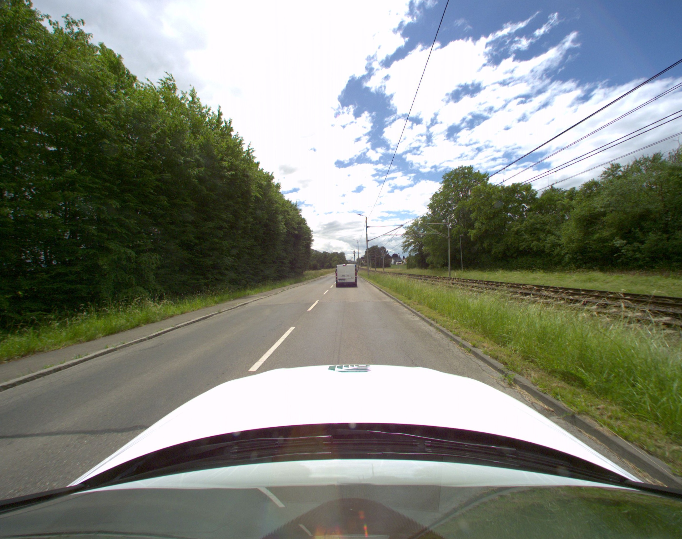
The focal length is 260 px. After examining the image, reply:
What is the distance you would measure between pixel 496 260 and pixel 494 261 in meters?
0.38

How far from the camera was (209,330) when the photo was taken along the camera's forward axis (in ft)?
23.3

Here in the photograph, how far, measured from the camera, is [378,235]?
35.2m

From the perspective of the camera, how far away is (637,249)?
19792mm

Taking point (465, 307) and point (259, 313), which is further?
point (259, 313)

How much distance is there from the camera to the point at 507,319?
5201 mm

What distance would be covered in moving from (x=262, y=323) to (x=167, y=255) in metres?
10.3

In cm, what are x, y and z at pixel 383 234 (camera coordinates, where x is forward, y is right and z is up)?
(3640, 537, 477)

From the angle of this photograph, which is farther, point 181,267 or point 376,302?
point 181,267

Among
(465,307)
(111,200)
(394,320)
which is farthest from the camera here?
(111,200)

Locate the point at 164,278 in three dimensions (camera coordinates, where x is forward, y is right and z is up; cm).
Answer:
(1306, -927, -51)

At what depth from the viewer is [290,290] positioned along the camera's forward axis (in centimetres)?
1958

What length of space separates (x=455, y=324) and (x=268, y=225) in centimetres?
2434

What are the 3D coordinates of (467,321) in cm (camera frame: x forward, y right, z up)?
(619, 296, -127)

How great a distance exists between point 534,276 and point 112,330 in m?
27.1

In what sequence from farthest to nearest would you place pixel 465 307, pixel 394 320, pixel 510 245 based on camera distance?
pixel 510 245, pixel 394 320, pixel 465 307

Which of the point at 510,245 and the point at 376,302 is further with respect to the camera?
the point at 510,245

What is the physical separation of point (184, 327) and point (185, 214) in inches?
348

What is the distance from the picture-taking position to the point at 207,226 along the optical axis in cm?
1586

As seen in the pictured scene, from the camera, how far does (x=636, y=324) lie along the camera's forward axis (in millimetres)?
3429

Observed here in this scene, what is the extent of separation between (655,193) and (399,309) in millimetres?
23977

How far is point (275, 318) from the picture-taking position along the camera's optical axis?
8.23 m

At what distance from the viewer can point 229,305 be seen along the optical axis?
466 inches
